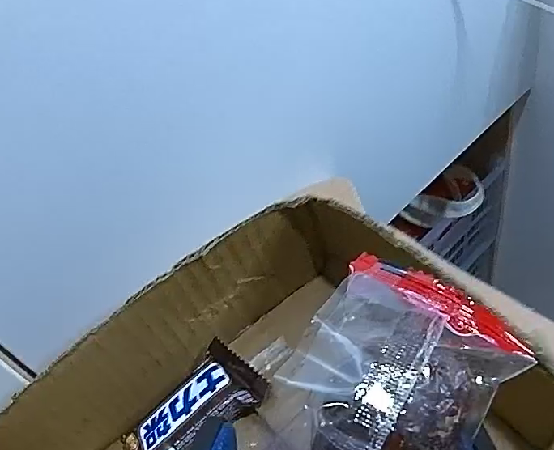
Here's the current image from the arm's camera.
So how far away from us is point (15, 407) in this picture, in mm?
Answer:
Approximately 198 millimeters
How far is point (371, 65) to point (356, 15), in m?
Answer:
Approximately 0.046 meters
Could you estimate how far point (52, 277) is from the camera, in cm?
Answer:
Approximately 24.9 centimeters
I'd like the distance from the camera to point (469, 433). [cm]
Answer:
Approximately 9.0 centimeters
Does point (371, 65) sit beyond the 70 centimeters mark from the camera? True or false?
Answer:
False
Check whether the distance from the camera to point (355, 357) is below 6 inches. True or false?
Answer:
True
